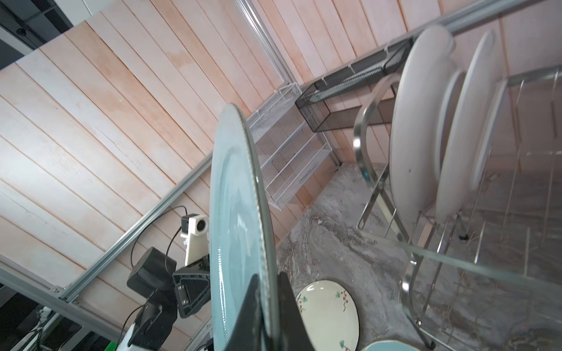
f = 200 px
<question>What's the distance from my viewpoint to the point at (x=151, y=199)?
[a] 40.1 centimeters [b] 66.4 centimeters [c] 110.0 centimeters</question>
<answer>b</answer>
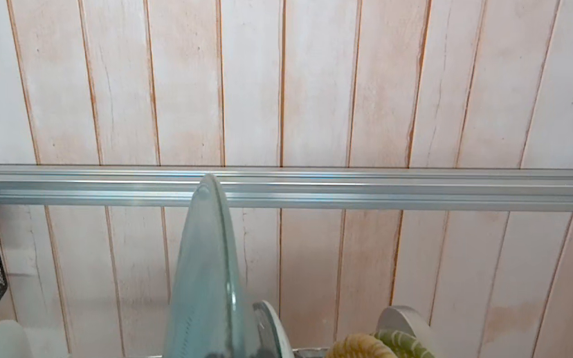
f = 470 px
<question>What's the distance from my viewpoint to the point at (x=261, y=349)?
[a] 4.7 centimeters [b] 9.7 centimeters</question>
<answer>b</answer>
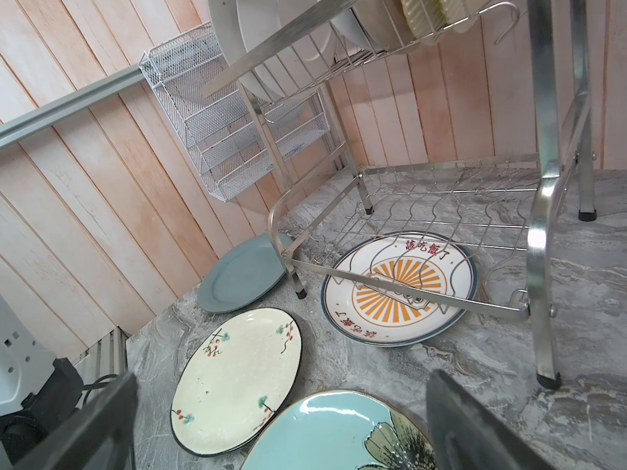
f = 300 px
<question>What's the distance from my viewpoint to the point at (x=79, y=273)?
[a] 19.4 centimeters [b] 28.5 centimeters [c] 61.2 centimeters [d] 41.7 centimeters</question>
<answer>c</answer>
